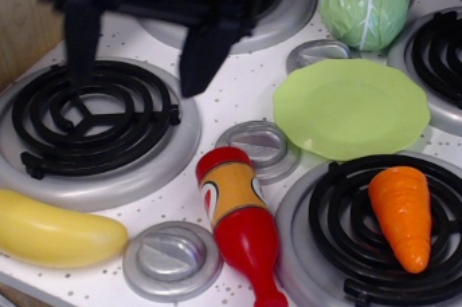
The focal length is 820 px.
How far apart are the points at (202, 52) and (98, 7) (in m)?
0.06
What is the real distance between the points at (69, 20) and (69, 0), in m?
0.01
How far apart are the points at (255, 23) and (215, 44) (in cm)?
2.3
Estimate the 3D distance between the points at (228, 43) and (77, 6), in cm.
7.2
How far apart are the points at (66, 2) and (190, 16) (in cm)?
5.6
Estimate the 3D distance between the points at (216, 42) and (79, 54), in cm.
6.4
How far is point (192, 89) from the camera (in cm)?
40.9
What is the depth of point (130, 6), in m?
0.37
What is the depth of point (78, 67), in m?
0.39
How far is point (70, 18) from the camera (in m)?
0.36
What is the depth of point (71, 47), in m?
0.38
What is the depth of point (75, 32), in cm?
36.8
